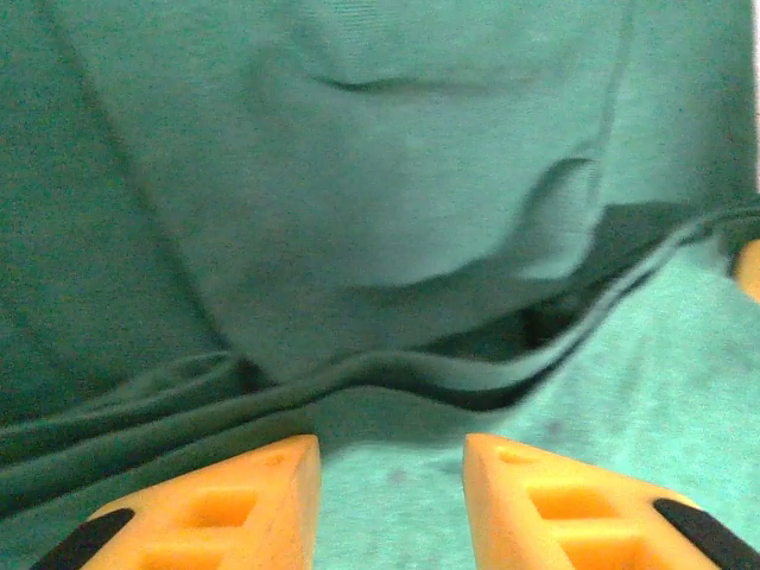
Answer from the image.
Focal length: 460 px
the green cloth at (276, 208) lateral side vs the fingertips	left
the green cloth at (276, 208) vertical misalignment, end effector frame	up by 4.3 centimetres
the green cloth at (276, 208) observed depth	10.2 centimetres
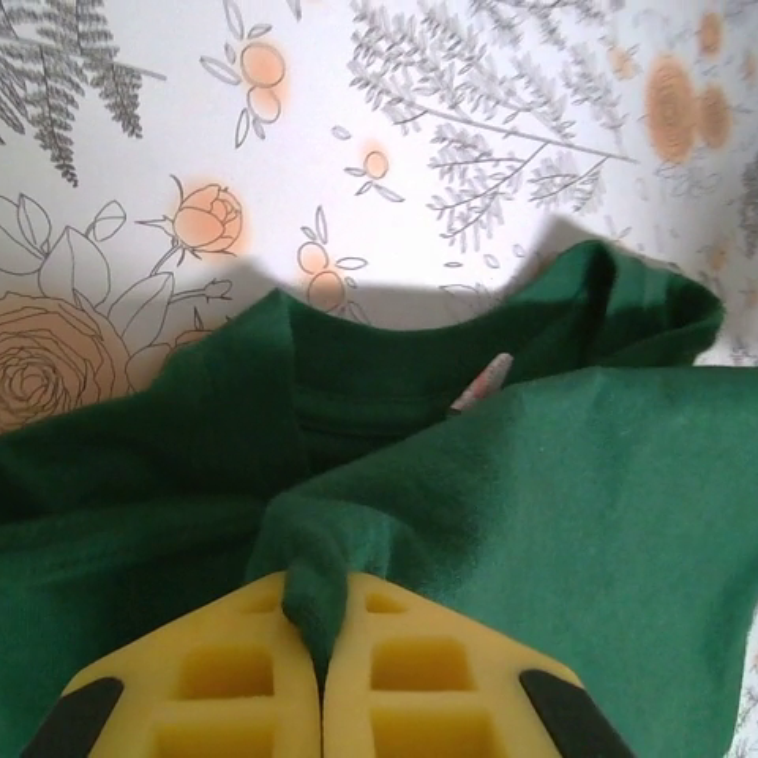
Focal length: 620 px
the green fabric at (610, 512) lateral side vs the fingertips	right
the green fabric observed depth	20.1 centimetres
